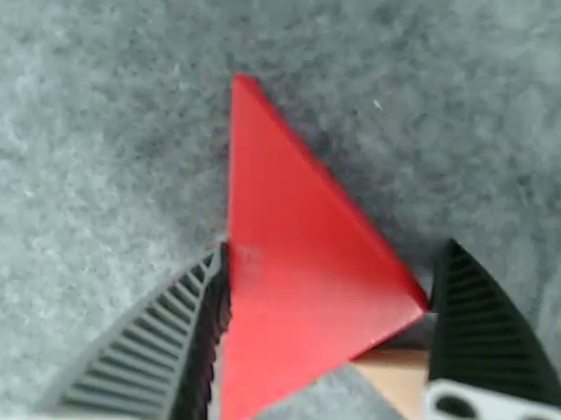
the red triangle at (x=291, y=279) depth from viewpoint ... 0.124 m
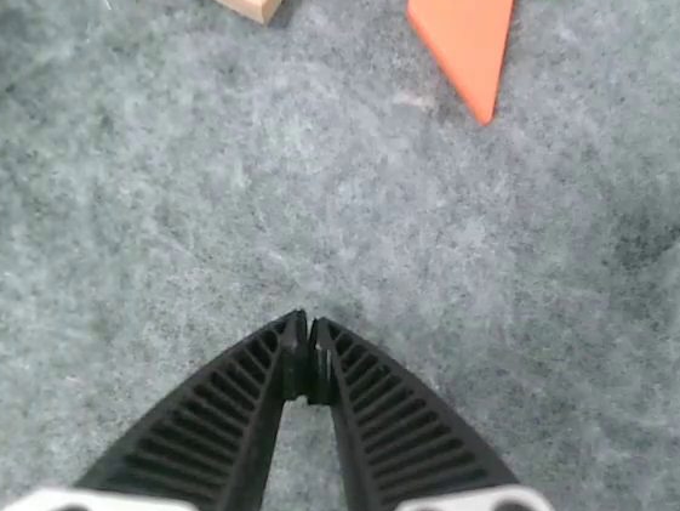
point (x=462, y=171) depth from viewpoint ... 0.157 m
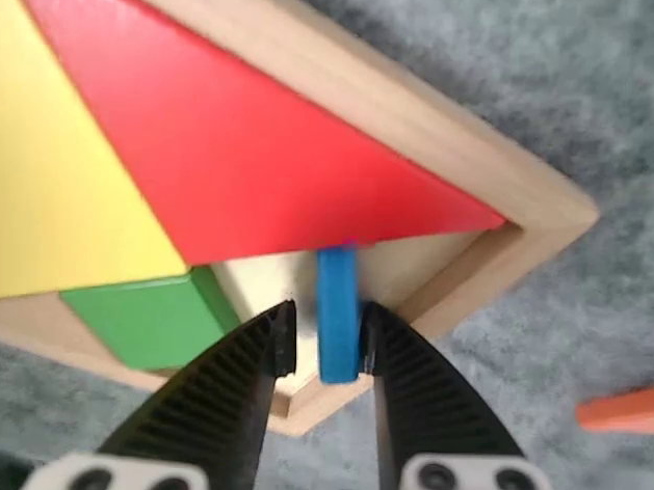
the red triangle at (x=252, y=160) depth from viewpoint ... 0.087 m
